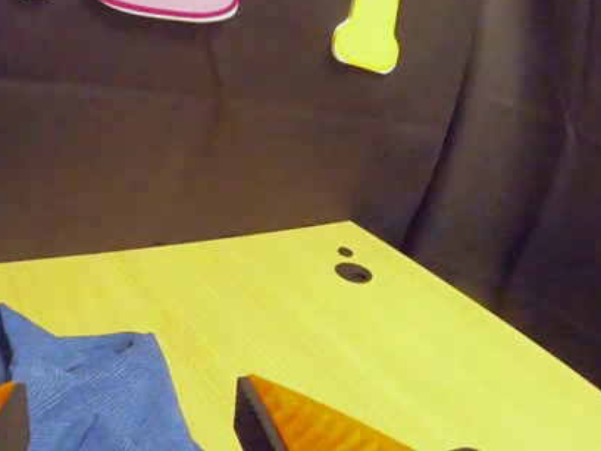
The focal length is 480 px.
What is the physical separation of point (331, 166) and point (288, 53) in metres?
0.219

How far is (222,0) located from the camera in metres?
0.413

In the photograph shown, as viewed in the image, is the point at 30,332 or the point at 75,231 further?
the point at 75,231

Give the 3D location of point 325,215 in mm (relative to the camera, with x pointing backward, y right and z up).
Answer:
(-752, 41, 18)

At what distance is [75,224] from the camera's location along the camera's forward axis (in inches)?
18.78

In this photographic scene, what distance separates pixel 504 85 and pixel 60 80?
2.445ft

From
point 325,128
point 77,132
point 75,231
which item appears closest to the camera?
point 77,132

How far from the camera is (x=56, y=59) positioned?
1.159 feet

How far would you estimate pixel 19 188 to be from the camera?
0.406 meters

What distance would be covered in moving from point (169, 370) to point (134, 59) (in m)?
0.323

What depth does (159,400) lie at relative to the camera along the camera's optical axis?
32.6cm

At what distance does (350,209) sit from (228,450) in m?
0.529

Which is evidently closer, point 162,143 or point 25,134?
point 25,134

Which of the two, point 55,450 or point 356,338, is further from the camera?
point 356,338

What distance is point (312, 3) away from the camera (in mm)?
496

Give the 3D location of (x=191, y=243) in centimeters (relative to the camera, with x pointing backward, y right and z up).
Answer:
(-60.7, -14.2, -2.7)

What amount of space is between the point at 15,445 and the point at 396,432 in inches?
14.10

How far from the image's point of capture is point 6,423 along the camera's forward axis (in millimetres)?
100

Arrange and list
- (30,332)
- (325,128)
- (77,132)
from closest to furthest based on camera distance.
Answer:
1. (30,332)
2. (77,132)
3. (325,128)

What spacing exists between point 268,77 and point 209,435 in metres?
0.424

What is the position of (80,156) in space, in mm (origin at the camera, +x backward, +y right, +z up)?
(-430, -219, 81)

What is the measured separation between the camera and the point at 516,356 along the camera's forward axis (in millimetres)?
557

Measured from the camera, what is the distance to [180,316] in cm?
46.7
